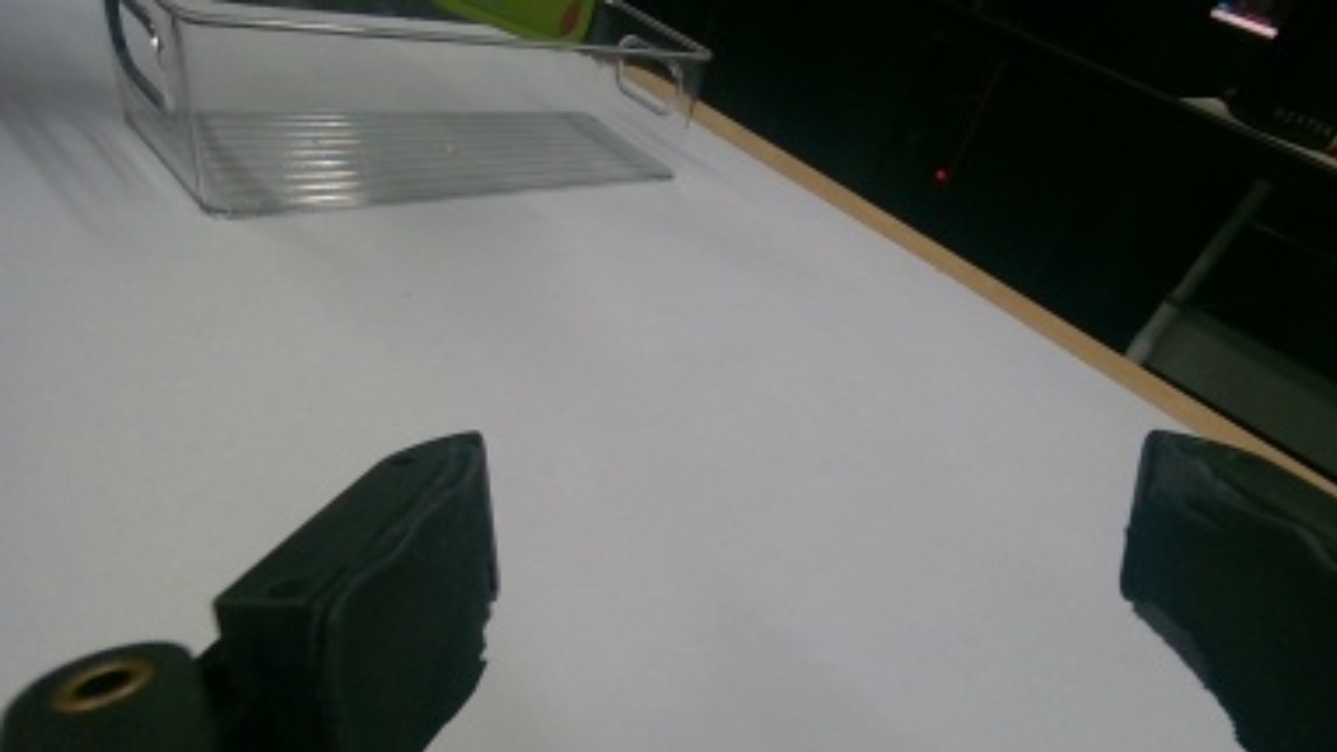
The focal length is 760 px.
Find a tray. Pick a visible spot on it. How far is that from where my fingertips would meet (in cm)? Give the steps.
Where the fingertips would meet: at (800, 463), depth ≈ 11.2 cm
Tray: at (362, 103), depth ≈ 31.3 cm
Forward = object depth - fingertip depth = 31.3 - 11.2 = 20.1 cm
Right of the fingertips ≈ -16.6 cm
Down from the fingertips ≈ -13.8 cm
Distance = sqrt(forward^2 + right^2 + down^2) = sqrt(20.1^2 + (-16.6)^2 + (-13.8)^2) = 29.5 cm
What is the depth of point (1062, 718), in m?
0.224
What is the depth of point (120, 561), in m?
0.174
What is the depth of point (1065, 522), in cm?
30.3
